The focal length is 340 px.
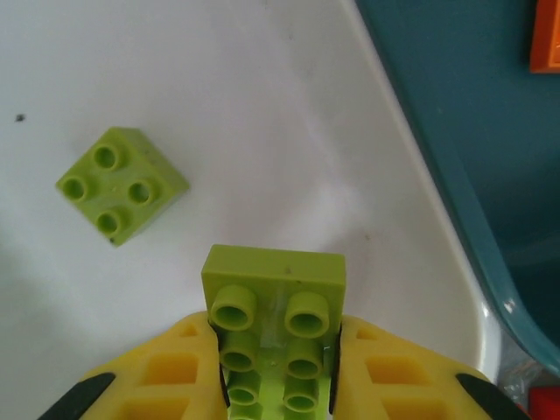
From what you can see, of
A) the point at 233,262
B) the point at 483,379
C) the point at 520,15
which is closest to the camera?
the point at 483,379

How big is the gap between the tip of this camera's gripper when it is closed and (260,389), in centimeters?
1.7

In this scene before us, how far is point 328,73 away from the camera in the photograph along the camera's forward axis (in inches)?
4.73

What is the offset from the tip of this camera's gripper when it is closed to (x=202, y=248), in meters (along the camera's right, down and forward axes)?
(-0.035, -0.017, 0.052)

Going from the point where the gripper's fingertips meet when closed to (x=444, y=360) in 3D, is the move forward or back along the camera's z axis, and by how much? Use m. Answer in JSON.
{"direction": "back", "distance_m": 0.026}

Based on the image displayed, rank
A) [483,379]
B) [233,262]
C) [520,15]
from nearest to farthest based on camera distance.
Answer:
1. [483,379]
2. [233,262]
3. [520,15]

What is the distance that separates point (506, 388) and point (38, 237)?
8.65 inches

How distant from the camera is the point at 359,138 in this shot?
0.12 metres

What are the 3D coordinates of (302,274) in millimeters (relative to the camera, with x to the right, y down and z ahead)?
(4, 15, 78)

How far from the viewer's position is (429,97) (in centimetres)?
7.1

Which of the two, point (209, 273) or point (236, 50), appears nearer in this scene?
point (209, 273)

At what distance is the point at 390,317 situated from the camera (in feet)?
0.46

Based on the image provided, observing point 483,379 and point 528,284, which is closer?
point 483,379

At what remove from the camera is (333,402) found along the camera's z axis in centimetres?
7.8

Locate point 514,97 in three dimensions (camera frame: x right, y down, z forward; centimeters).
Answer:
(9.0, -4.3, 13.2)

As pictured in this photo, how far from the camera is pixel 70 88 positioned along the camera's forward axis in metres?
0.13

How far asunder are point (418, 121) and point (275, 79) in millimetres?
74

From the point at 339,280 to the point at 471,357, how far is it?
0.138ft

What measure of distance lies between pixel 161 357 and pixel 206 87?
0.331 feet

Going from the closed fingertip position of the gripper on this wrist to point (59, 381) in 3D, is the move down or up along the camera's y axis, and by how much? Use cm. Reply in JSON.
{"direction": "down", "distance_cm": 3.4}

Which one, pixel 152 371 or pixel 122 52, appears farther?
pixel 122 52

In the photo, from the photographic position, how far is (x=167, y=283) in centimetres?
14.8

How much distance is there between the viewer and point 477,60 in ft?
0.43

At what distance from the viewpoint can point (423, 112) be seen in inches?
2.82

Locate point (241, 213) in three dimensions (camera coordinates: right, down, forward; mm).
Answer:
(-17, 2, 142)

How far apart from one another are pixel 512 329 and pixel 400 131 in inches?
2.08
